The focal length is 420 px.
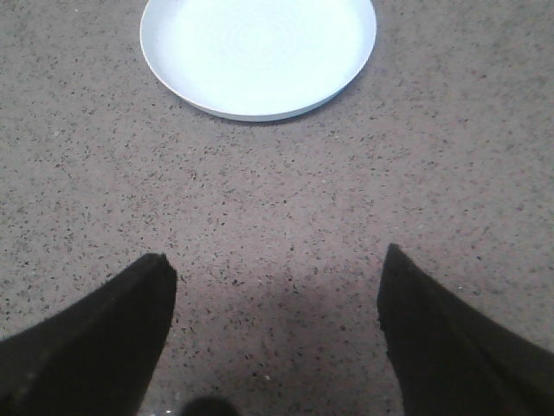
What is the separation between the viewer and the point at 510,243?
0.872ft

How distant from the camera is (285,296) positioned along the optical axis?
25.4 cm

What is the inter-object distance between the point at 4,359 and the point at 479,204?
0.275 m

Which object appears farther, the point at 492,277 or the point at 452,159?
the point at 452,159

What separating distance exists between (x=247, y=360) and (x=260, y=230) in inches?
3.05

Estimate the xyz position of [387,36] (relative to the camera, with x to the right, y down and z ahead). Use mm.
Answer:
(91, -126, 354)

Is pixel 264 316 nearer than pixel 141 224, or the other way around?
pixel 264 316

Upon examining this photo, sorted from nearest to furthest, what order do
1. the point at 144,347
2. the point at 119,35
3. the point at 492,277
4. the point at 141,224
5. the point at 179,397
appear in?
the point at 144,347
the point at 179,397
the point at 492,277
the point at 141,224
the point at 119,35

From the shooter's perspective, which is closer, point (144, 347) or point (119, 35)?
point (144, 347)

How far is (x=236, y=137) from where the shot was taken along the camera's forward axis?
31.1 cm

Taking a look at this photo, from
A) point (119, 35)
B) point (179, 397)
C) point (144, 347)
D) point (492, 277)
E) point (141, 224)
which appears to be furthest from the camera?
point (119, 35)

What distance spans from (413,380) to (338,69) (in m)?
0.271

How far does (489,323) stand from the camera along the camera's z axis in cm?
8.2

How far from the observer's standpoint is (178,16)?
36.2 centimetres

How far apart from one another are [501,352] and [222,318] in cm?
19.6

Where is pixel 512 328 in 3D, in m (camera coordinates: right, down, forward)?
(0.132, 0.079, 0.242)

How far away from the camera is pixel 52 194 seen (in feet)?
0.957

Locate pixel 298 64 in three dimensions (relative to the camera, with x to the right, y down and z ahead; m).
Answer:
(0.016, -0.099, 0.341)

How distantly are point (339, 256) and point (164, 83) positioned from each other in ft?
0.574

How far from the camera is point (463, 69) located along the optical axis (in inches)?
13.11

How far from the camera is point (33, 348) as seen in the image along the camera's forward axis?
6.9 centimetres

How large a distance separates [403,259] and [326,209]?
0.175m

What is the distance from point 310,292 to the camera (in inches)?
10.03
